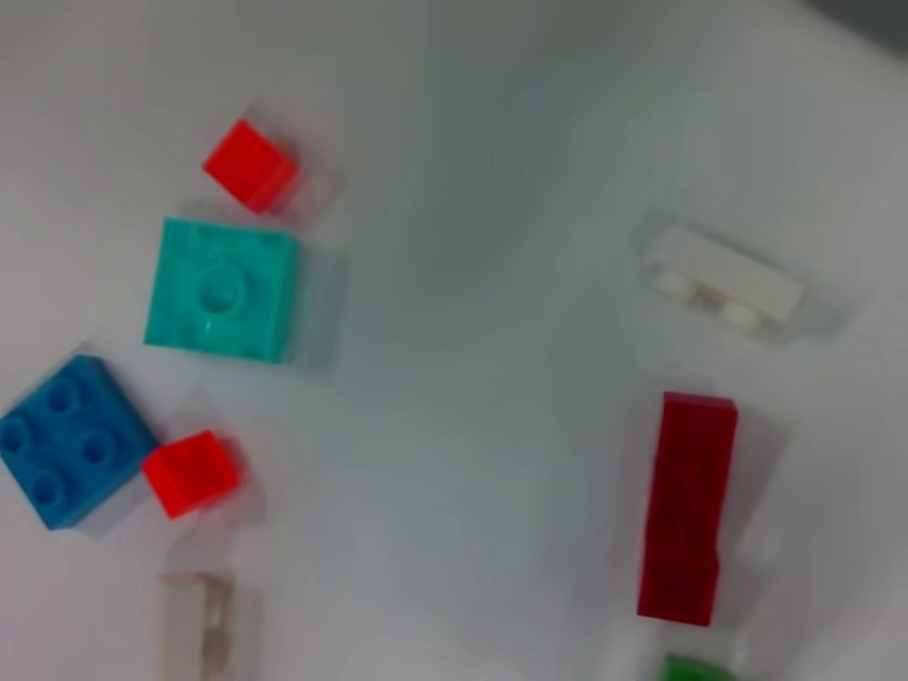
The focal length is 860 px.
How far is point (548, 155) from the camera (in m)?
0.21
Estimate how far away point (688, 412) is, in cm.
18.8
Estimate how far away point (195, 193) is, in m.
0.22
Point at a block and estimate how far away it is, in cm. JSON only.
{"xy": [74, 440], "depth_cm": 21.1}
